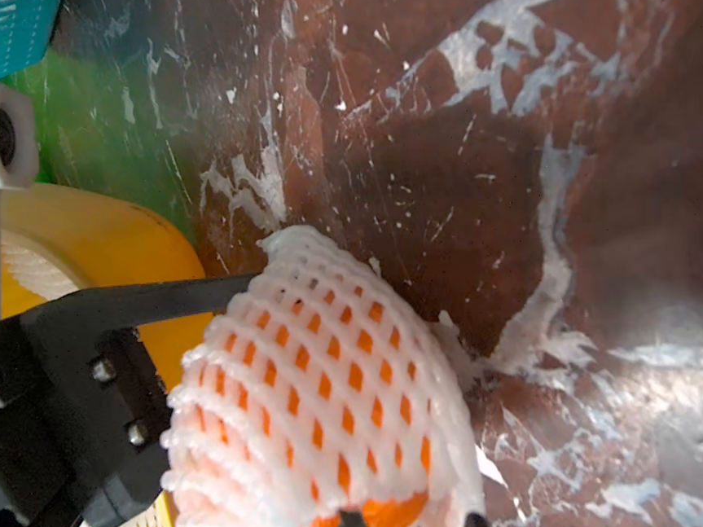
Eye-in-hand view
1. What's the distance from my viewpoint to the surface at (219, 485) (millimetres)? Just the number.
138
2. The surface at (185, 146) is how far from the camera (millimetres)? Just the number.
263
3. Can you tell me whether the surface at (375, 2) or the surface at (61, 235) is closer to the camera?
surface at (375, 2)
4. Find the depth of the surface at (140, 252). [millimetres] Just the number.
255
